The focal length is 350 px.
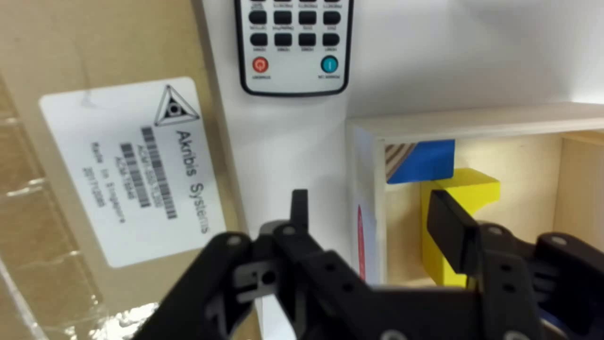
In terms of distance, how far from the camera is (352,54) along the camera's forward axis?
0.176m

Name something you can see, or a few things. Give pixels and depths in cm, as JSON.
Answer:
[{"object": "remote control", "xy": [295, 80], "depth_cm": 17.1}, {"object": "crate", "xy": [472, 122], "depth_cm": 16.8}]

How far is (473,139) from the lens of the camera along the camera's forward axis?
202 millimetres

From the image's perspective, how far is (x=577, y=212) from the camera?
210mm

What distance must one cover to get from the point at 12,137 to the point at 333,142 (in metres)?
0.142

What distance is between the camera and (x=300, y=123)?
0.192 metres

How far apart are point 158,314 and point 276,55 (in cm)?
12.2

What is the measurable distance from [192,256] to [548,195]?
0.219 metres

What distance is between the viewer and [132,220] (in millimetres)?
143

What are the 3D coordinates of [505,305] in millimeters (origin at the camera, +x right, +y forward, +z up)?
(46, 79, -31)

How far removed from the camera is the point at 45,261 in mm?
139

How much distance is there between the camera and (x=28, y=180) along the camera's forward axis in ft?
0.410

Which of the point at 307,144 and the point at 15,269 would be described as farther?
the point at 307,144

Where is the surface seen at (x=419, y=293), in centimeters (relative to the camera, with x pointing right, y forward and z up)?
(3.1, 9.4, -3.3)

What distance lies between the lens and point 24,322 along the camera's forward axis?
147 millimetres

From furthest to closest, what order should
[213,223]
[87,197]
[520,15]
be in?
[520,15] > [213,223] > [87,197]

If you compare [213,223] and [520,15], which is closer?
[213,223]
